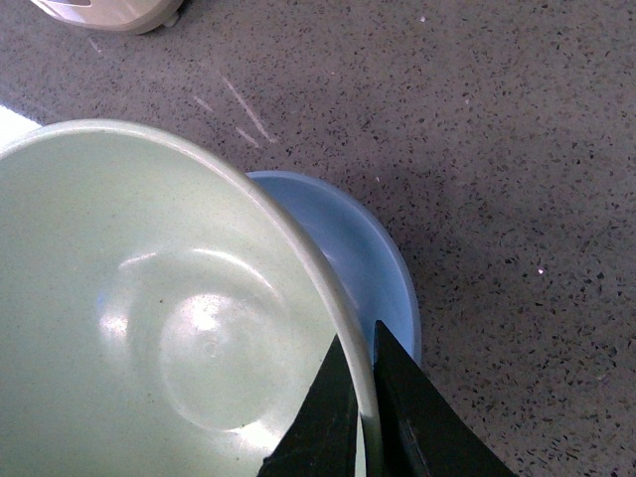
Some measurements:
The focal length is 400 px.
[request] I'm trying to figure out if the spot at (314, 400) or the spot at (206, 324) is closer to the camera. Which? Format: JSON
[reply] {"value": "spot at (314, 400)"}
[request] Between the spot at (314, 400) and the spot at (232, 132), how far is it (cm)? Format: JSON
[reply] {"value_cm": 21.9}
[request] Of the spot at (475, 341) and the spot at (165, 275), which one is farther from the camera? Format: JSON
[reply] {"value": "spot at (475, 341)"}
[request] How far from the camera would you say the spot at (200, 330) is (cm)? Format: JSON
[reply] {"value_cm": 14.0}
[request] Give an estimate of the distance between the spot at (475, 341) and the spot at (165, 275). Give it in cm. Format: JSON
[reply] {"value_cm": 13.8}
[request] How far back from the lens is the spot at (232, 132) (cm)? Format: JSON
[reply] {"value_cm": 25.7}
